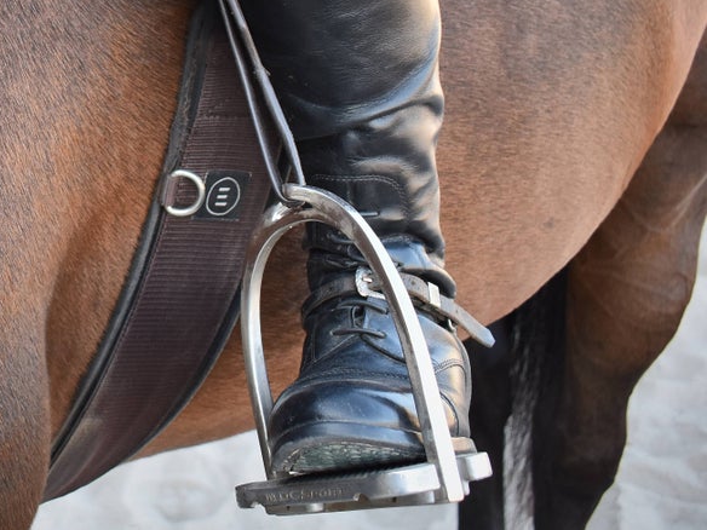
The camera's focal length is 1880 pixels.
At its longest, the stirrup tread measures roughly 12.5 cm.
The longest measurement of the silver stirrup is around 16.3 cm.
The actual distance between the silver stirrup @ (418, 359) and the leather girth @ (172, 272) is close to 14.2 cm.
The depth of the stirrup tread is 90.0 cm.
